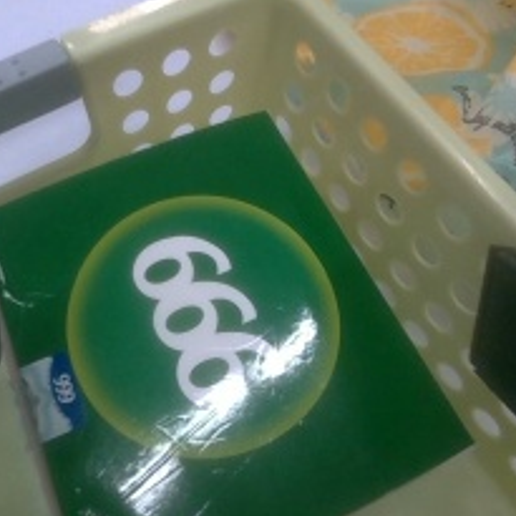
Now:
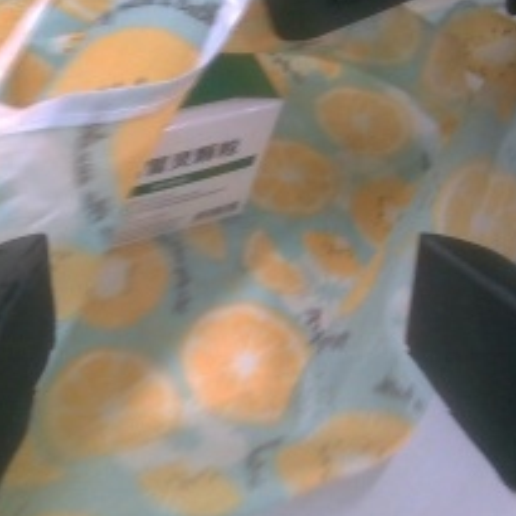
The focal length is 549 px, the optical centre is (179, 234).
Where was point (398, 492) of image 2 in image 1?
out of view
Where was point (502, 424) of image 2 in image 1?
on the gripper
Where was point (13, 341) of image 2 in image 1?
on the gripper
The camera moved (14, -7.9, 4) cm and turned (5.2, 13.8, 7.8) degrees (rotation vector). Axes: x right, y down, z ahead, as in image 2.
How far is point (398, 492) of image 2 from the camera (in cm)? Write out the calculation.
Same point in image 1: out of view, so can't triangulate
Estimated depth ≈ 20.1 cm
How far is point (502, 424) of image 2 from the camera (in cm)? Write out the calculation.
Same point in image 1: it moves with the camera, so can't triangulate
Estimated depth ≈ 7.5 cm
